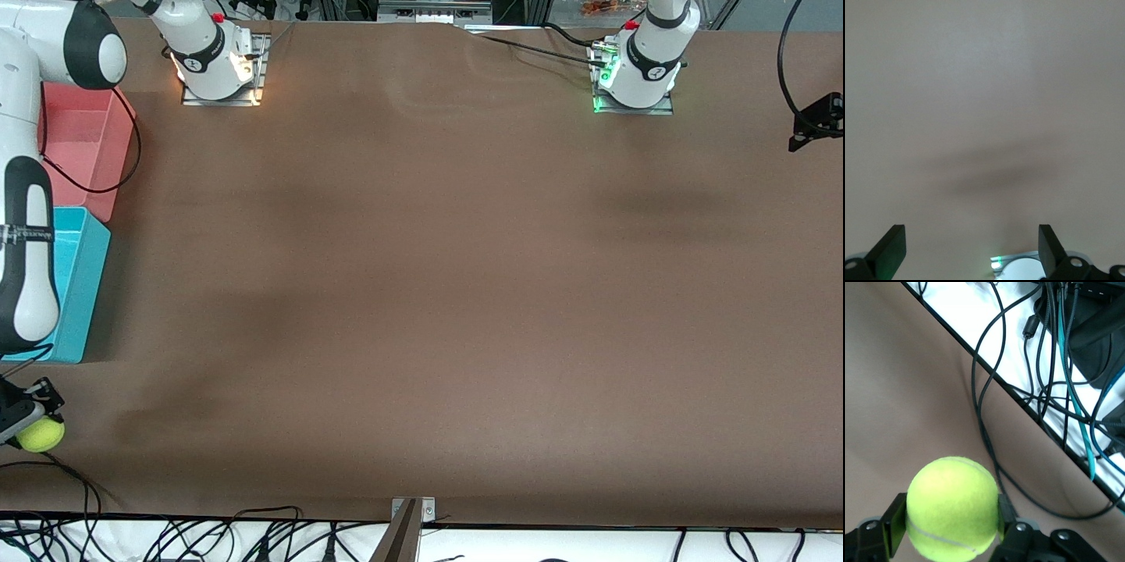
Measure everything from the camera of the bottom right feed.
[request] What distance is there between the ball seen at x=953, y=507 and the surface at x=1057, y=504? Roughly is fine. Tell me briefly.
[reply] roughly 0.25 metres
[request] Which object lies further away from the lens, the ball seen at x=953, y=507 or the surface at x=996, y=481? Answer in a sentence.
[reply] It would be the surface at x=996, y=481.
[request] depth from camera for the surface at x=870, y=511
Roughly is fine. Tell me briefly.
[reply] Looks like 0.26 metres.
